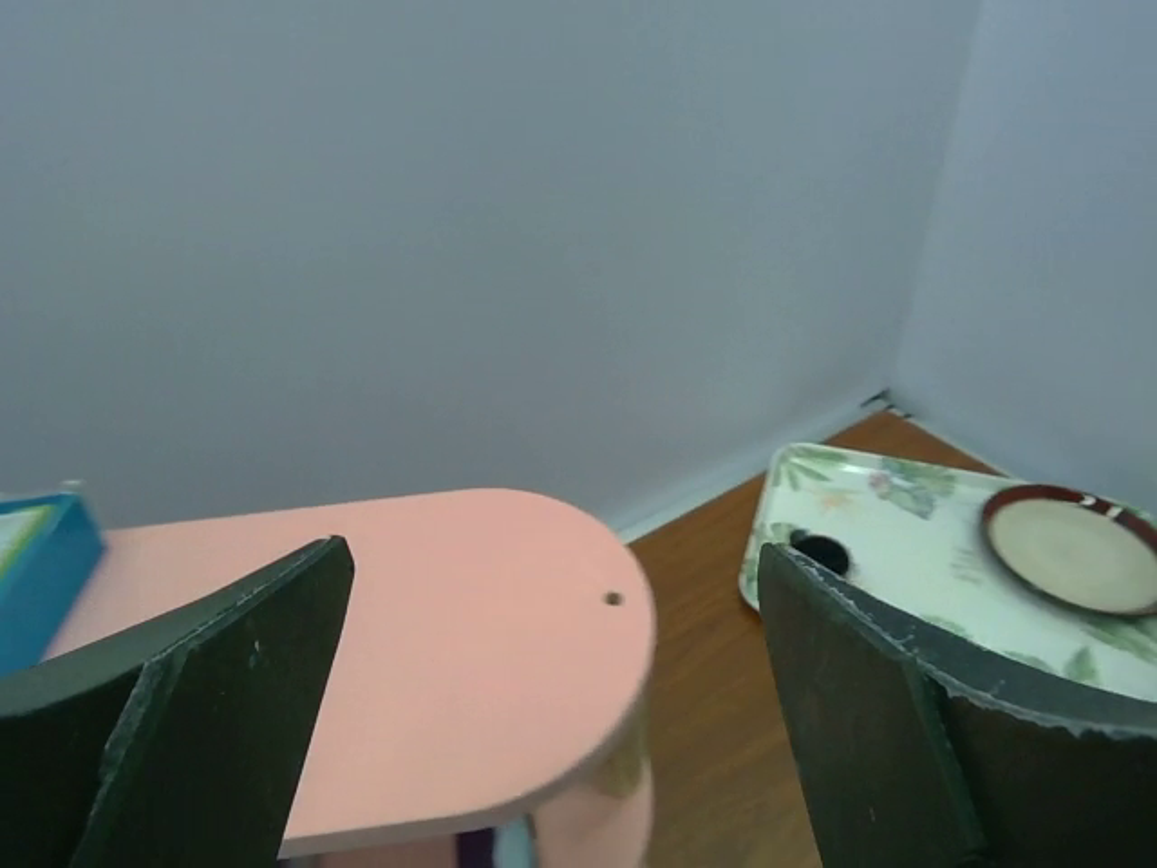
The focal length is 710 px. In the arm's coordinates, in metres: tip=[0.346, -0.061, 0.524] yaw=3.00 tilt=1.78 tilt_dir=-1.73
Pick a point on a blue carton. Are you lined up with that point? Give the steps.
Blue carton: at (49, 537)
Where the gripper would land, going straight down: below the picture
Gap right in the picture ≈ -0.249 m
Gap up in the picture ≈ 0.134 m
Picture right, in the arm's axes = (cos(yaw), sin(yaw)) = (cos(3.00), sin(3.00)) = (-0.990, 0.141)
Picture up, in the arm's axes = (-sin(yaw), cos(yaw)) = (-0.141, -0.990)
Move = gap right · picture right + gap up · picture up = -0.249 · (-0.990, 0.141) + 0.134 · (-0.141, -0.990) = (0.228, -0.168) m
Goal = tip + move = (0.346, -0.061) + (0.228, -0.168) = (0.574, -0.229) m
Length of the move = √(0.228² + (-0.168)²) = 0.283 m
Lined up (within 0.02 m)? 0.283 ≥ 0.02, so no
